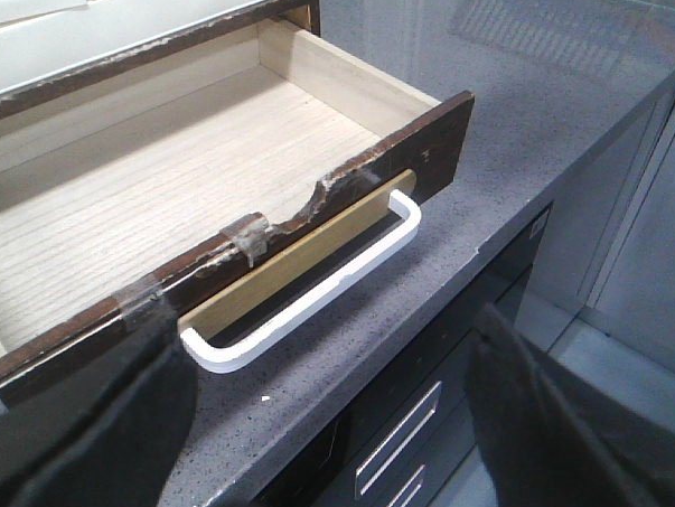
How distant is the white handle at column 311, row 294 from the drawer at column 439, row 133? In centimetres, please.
~14.2 centimetres
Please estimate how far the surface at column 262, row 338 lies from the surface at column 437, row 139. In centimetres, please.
Somewhere around 17.5 centimetres.
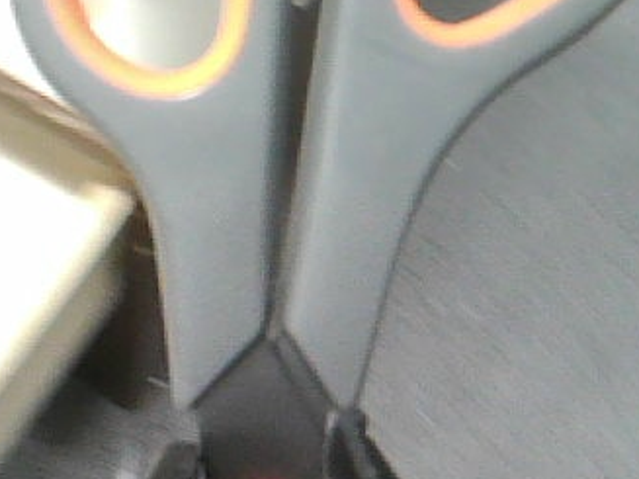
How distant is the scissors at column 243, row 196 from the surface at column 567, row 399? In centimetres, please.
~43.9 centimetres
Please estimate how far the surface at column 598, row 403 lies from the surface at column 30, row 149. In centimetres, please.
Somewhere around 31.7 centimetres.
